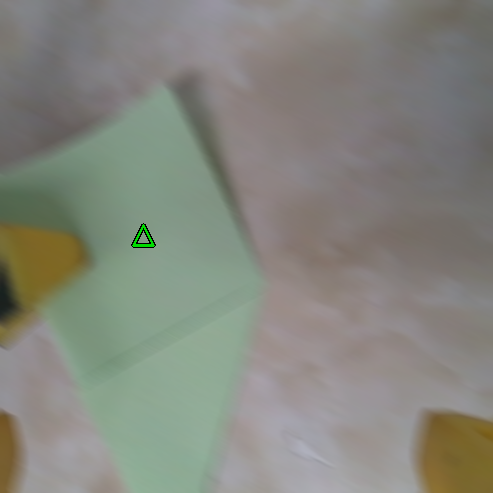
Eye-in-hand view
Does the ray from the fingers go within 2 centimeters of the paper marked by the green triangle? Nope.
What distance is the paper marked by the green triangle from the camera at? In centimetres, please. 21.9 centimeters.
